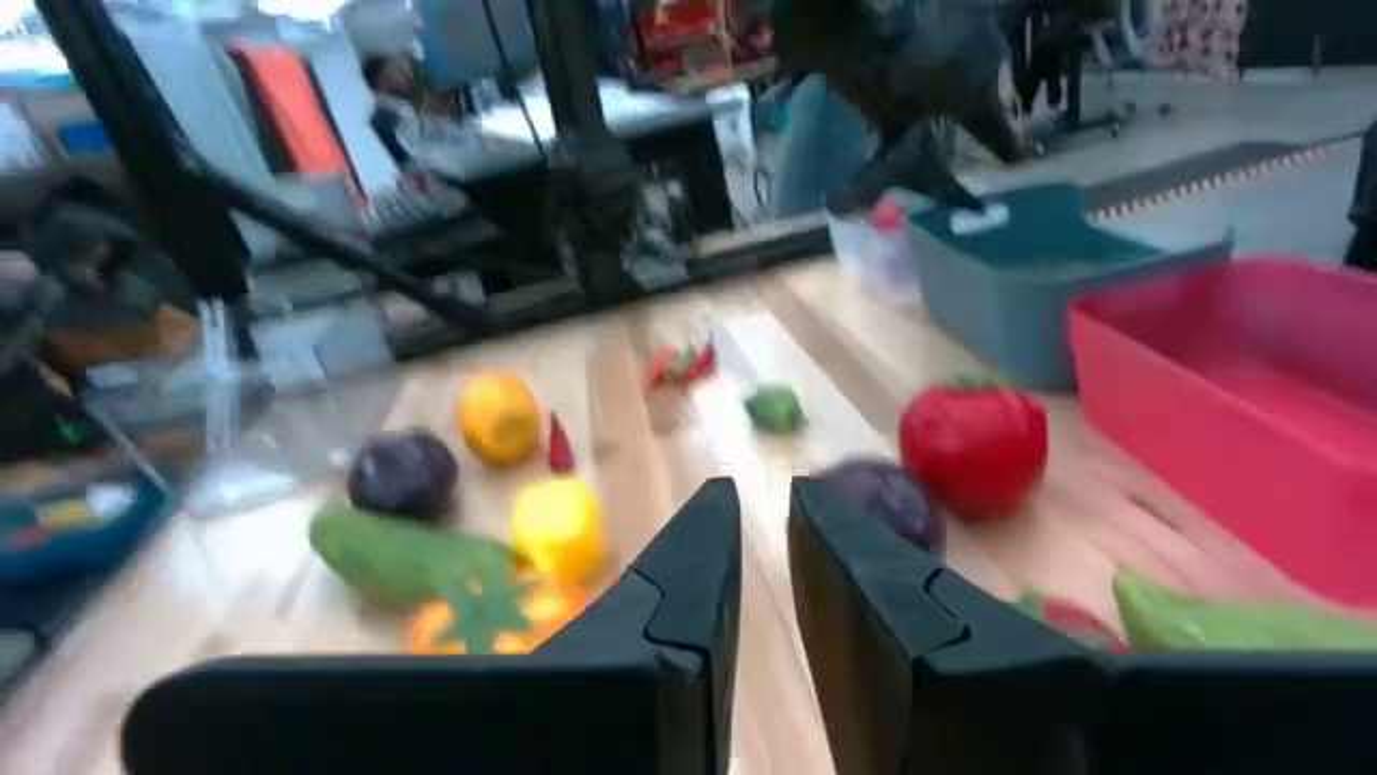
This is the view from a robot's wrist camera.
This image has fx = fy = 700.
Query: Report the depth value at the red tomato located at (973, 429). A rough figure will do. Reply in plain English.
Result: From where the picture was taken, the red tomato located at (973, 429) is about 12 inches away.
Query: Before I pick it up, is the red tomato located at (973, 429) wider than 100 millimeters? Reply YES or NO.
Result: NO
